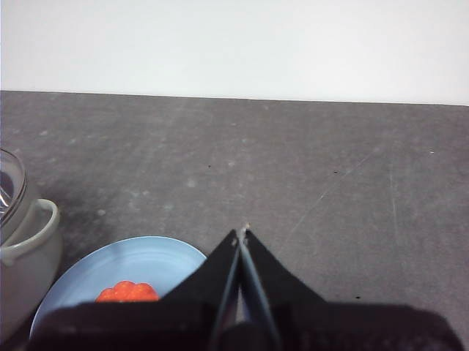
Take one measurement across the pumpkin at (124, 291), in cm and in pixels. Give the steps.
Physical size ≈ 5.3 cm
Endpoints: (101, 292), (154, 290)
Apparent size = √((154 − 101)² + (292 − 290)²) = 53 px
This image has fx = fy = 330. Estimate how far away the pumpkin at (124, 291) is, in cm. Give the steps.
Depth = focal length × physical size ÷ apparent size = 330 × 5.3 ÷ 53 = 33.0 cm
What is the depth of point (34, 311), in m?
0.36
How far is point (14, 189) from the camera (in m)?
0.35
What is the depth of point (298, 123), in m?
0.71
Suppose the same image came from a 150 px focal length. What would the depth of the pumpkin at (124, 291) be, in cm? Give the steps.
Depth = focal length × physical size ÷ apparent size = 150 × 5.3 ÷ 53 = 15.0 cm
